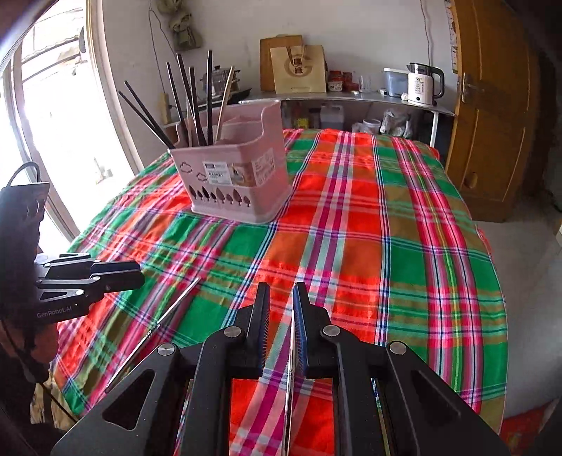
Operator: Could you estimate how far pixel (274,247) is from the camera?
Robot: Somewhere near 0.246 meters.
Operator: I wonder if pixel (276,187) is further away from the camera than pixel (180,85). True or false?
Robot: false
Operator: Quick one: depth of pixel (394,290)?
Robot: Pixel (394,290) sits about 0.183 meters away.
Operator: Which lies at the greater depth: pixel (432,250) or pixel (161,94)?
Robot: Pixel (161,94) lies farther out.
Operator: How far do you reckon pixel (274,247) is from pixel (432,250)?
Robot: 0.187 meters or so.
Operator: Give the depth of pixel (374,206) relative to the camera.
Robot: Estimated at 0.274 meters.
